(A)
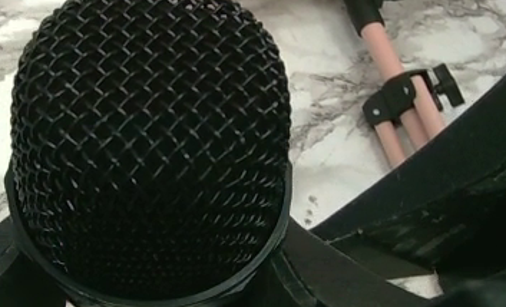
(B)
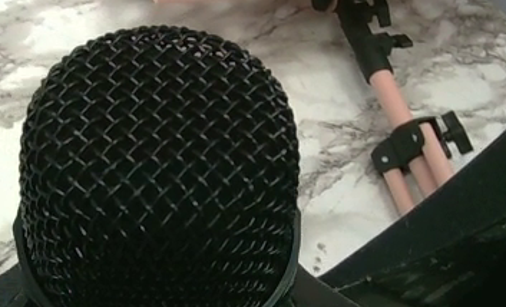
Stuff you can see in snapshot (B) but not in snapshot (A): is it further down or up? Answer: Up.
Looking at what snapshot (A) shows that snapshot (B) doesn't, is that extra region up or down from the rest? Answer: Down.
